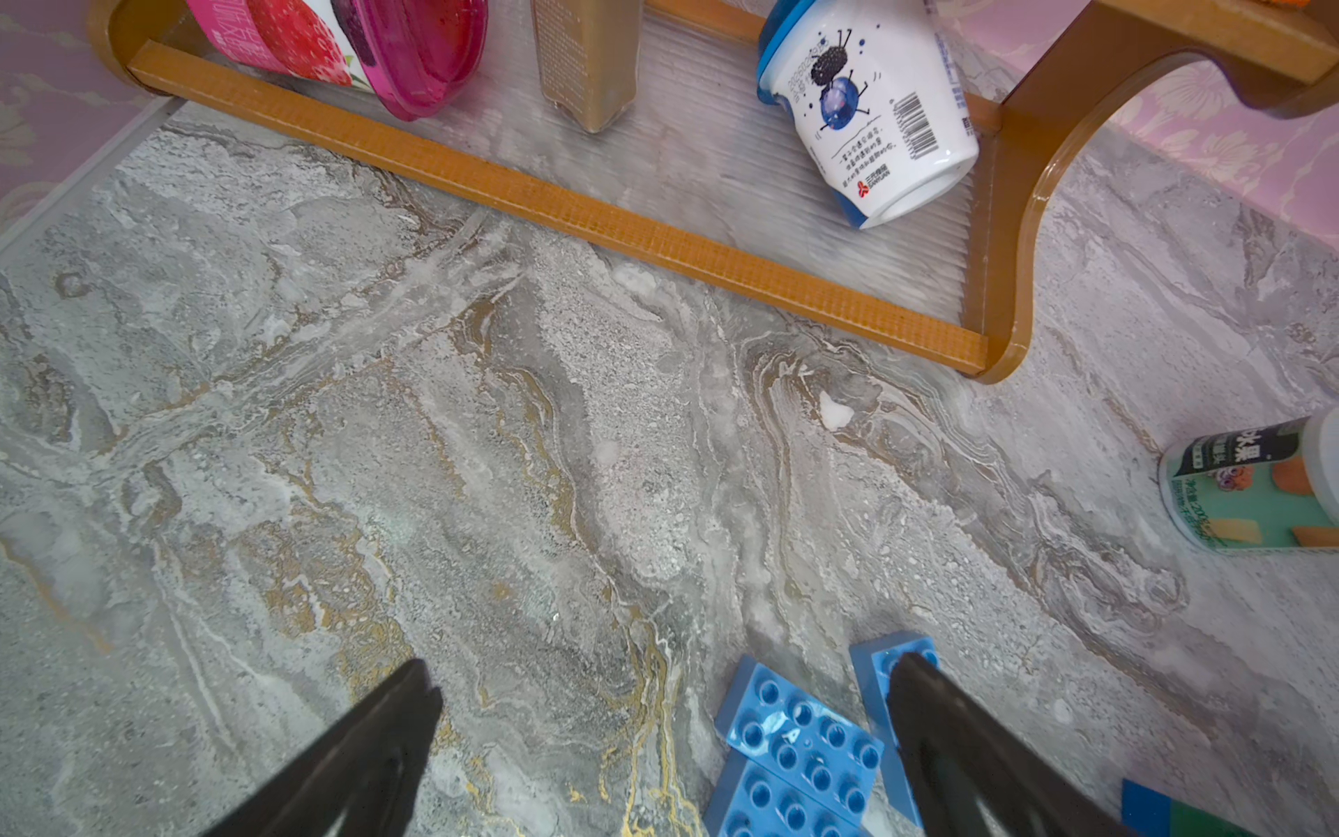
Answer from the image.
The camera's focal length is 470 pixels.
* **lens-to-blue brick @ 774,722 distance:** 194 mm.
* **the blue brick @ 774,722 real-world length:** 68 mm.
